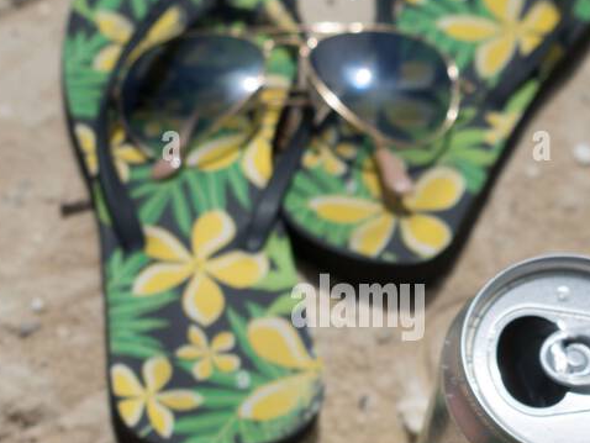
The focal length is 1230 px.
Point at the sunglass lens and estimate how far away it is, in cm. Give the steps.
Pixel: (386, 83)
Opposite edges: (315, 45), (444, 115)
Size in the image = √((444 − 315)² + (115 − 45)²) = 147 px
True size ≈ 5.8 cm
Distance from the camera = focal length × true size / size in the image = 1230 × 5.8 / 147 = 48.5 cm
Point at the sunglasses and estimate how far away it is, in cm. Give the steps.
Pixel: (326, 75)
Opposite edges: (121, 89), (461, 89)
Size in the image = 461 − 121 = 340 px
True size ≈ 13.3 cm
Distance from the camera = focal length × true size / size in the image = 1230 × 13.3 / 340 = 48.1 cm
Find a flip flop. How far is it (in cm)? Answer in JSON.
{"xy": [196, 216], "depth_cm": 45.3}
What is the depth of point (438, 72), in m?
0.48
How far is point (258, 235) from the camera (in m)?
0.45
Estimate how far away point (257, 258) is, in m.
0.45
